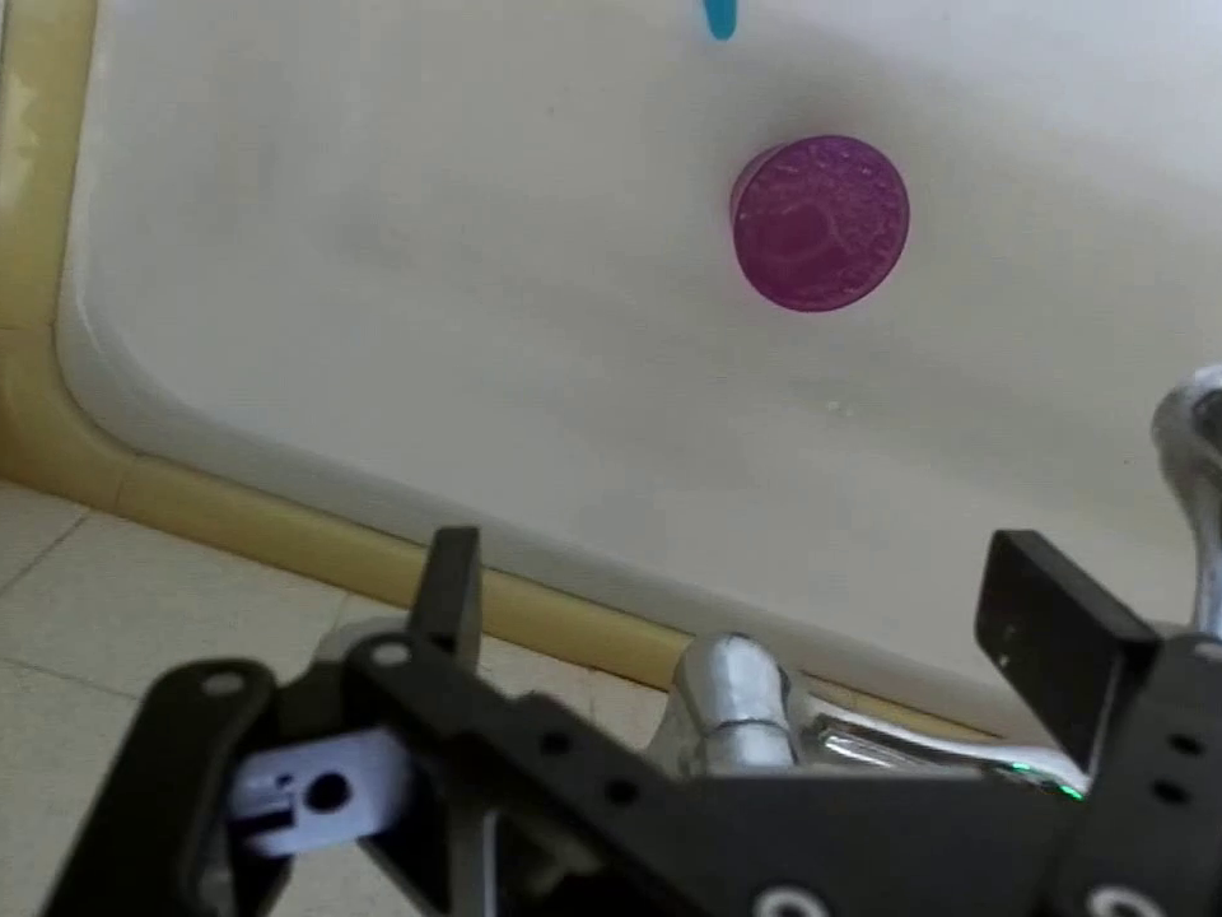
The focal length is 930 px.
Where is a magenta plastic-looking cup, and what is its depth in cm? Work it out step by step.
Position in the image: (817, 199)
Edges: (813, 136), (829, 310)
Size in pixels = √((829 − 813)² + (310 − 136)²) = 175 px
Physical size ≈ 7.6 cm
Depth = focal length × physical size / size in pixels = 930 × 7.6 / 175 = 40.4 cm
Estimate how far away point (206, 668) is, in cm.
10.7
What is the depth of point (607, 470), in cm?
48.0
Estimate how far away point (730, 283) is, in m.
0.51
